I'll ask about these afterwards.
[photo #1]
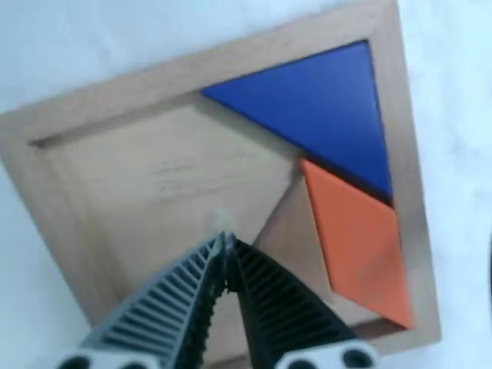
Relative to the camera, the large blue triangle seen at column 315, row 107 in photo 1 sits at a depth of 10 cm.
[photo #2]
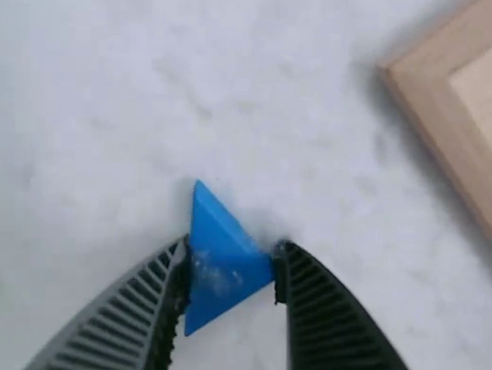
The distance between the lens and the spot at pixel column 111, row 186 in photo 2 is 11 cm.
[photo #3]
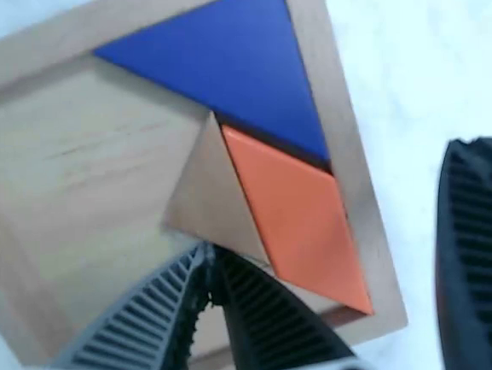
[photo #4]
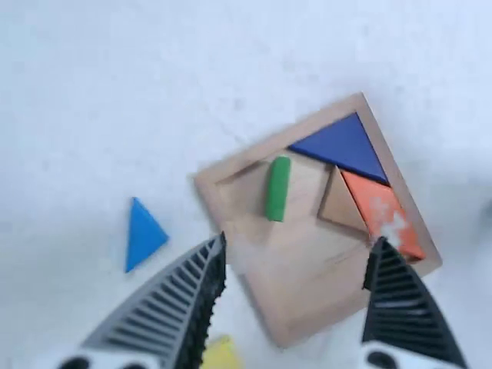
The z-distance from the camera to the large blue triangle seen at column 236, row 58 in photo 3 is 10 cm.
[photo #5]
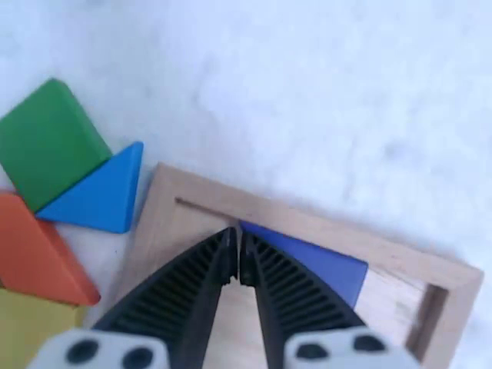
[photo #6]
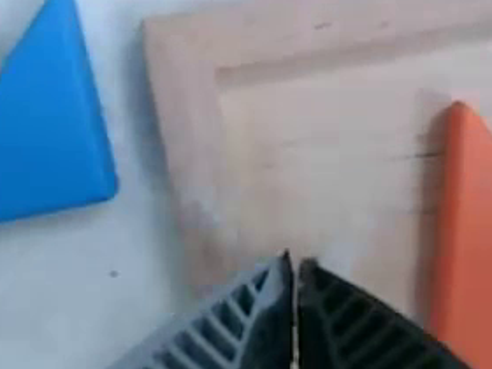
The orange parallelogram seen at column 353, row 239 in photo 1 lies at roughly 11 cm from the camera.
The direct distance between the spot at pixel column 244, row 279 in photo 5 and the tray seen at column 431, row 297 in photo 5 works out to 7 cm.
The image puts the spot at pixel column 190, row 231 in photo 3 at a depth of 11 cm.
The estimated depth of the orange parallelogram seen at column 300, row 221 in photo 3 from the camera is 11 cm.
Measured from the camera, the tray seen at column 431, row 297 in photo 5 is 13 cm away.
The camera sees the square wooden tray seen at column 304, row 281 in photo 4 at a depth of 23 cm.
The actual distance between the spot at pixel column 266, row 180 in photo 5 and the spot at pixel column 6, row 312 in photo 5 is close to 11 cm.
